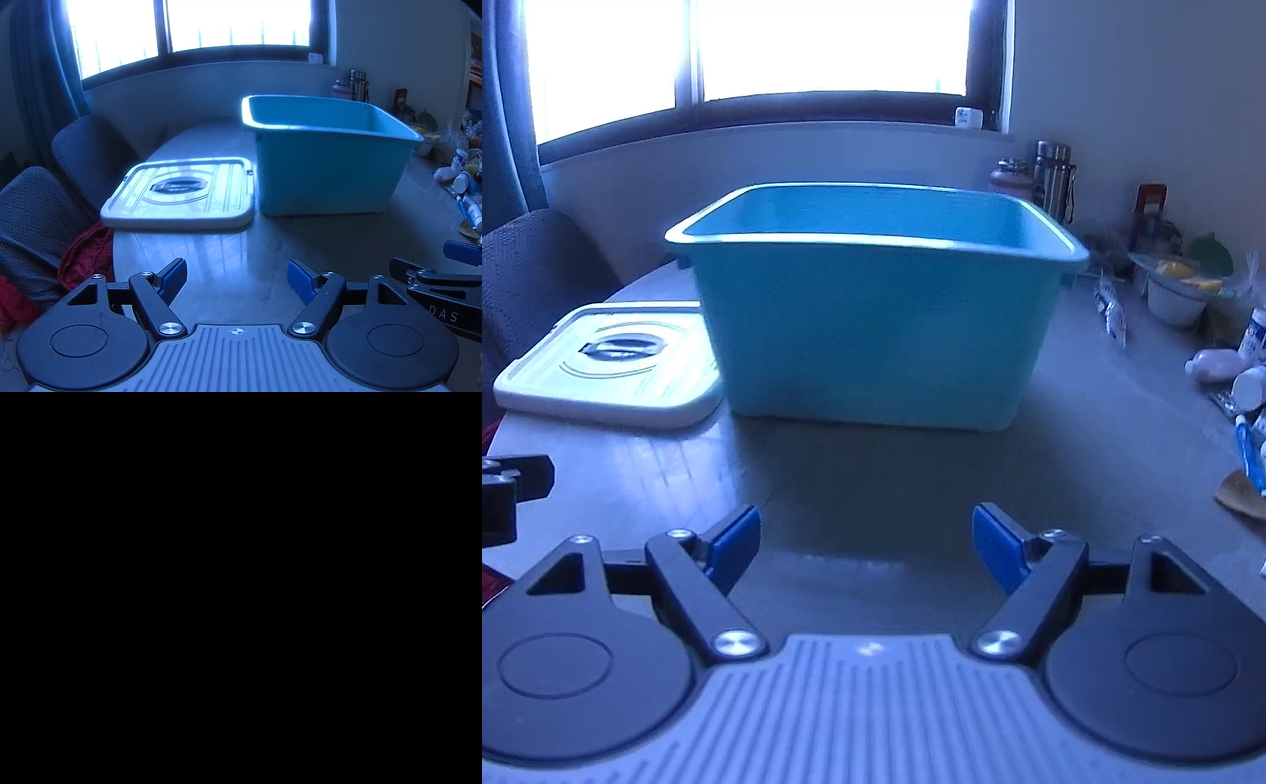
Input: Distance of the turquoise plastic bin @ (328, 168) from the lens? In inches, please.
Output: Approximately 12.6 in.
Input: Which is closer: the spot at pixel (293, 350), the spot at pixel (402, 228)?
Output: The nearer one is the spot at pixel (293, 350).
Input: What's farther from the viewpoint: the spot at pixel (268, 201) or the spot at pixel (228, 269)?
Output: the spot at pixel (268, 201)
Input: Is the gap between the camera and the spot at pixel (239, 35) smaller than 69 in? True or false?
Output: true
